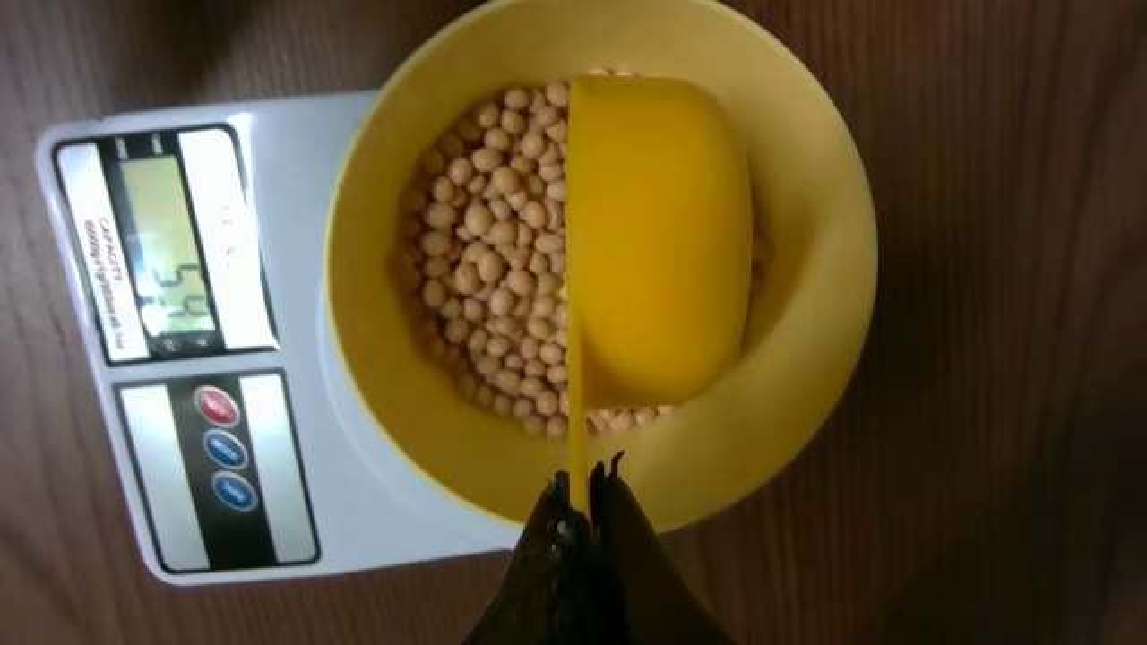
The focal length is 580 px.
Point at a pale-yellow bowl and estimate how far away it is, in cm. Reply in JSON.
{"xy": [707, 454], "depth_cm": 15.4}
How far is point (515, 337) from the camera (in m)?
0.16
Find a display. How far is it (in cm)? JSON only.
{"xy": [169, 269], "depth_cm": 17.6}
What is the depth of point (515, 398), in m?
0.17
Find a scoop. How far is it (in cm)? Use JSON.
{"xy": [658, 208], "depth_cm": 9.1}
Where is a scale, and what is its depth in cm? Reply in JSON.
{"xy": [276, 491], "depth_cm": 19.0}
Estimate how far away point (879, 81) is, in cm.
20.8
